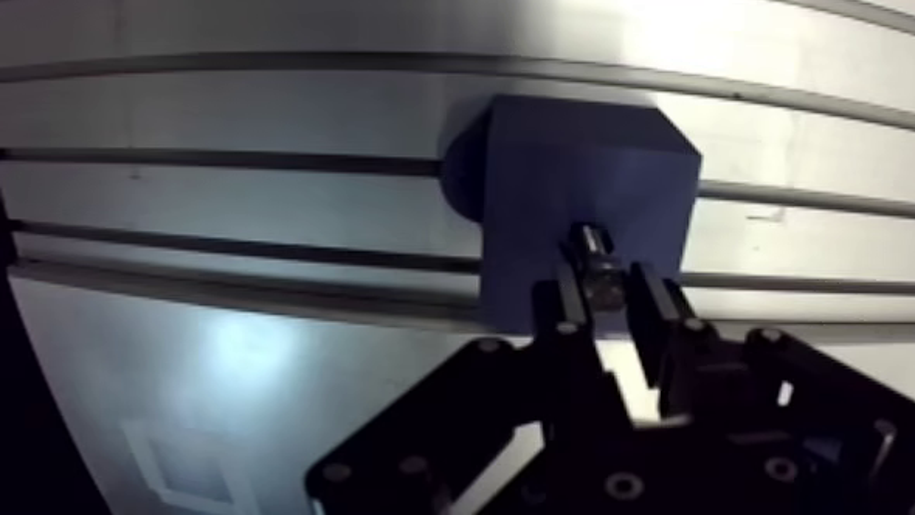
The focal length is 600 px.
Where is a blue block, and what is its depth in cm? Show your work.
Position in the image: (583, 180)
Edge pixels: (480, 224), (699, 154)
Size in the image = √((699 - 480)² + (224 - 154)²) = 230 px
Real size ≈ 8.1 cm
Distance = focal length × real size / size in the image = 600 × 8.1 / 230 = 21.1 cm
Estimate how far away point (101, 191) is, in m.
0.285
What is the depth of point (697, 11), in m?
0.240
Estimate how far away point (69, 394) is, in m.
0.339
